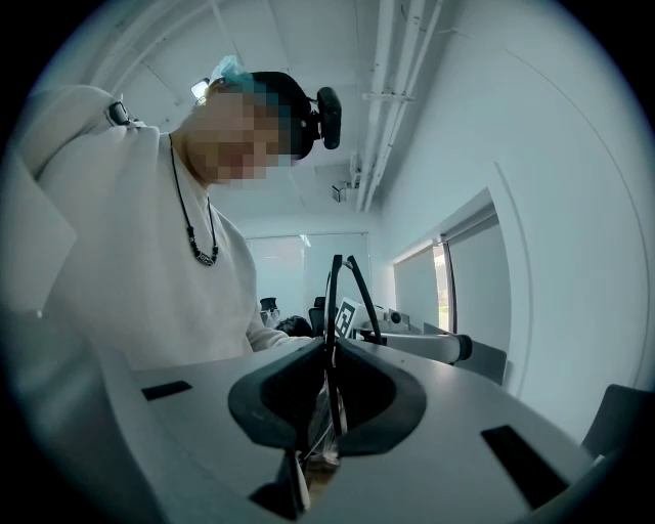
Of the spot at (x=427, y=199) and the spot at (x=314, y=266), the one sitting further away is the spot at (x=314, y=266).
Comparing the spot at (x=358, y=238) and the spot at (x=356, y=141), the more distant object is the spot at (x=358, y=238).
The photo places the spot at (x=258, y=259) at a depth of 2.8 m.
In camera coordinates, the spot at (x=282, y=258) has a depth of 2.8 m.
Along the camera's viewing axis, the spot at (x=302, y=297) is 2.6 m out.
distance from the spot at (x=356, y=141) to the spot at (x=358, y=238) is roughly 1.6 m
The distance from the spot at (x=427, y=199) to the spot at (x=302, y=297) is 2.3 m.
